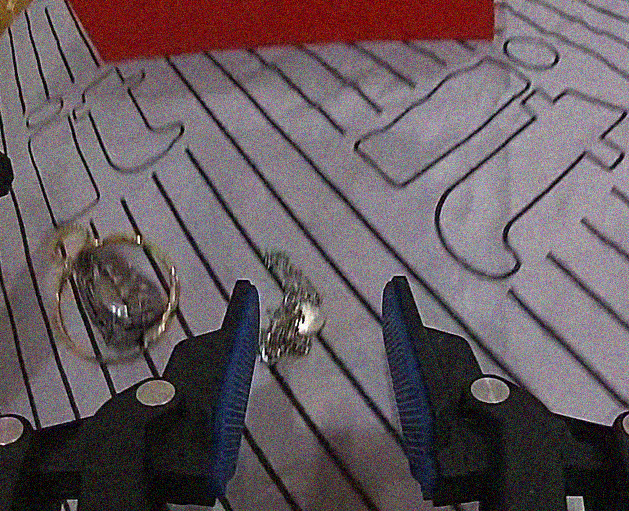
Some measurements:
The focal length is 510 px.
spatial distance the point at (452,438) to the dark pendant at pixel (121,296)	140 millimeters.
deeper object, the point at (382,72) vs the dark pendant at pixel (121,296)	The point at (382,72).
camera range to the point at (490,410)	76 millimeters.
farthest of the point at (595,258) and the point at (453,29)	The point at (453,29).
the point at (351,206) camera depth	186 millimeters.
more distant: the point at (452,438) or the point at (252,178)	The point at (252,178).
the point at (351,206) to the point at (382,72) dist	70 millimeters.
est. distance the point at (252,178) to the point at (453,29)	113 millimeters.
